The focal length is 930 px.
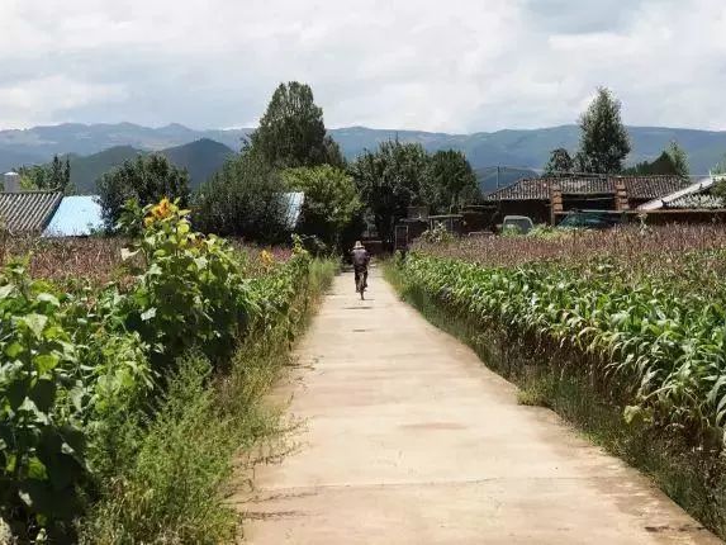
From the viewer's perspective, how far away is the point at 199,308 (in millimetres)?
7815

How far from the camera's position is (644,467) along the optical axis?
6.57 metres

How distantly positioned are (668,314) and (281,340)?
740 cm

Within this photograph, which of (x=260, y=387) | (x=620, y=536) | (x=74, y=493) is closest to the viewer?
(x=74, y=493)

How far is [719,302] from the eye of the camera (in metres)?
6.78

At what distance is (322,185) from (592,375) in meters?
56.6

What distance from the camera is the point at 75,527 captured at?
4218 mm

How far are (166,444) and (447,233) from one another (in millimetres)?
34512

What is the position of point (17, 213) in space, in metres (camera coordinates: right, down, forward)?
(-18.07, -3.08, 48.66)

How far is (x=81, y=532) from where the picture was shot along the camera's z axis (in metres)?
4.13

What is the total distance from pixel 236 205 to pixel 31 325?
150ft

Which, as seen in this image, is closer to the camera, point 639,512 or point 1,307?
point 1,307

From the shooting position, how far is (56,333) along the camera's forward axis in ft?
14.2

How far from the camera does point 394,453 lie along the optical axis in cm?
732

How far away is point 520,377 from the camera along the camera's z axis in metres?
11.1

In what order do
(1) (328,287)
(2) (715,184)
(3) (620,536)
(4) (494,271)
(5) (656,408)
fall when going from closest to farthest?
(3) (620,536), (5) (656,408), (4) (494,271), (1) (328,287), (2) (715,184)

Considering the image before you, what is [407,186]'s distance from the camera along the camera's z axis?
254 feet

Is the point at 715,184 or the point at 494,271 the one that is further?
the point at 715,184

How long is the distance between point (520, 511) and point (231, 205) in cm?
4442

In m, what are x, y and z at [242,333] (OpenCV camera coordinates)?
(-1.41, 0.72, 10.92)

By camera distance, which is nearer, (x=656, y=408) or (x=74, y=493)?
(x=74, y=493)

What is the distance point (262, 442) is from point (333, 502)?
1.62 metres

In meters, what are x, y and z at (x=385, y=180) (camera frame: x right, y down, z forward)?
(1.89, -7.63, 77.25)
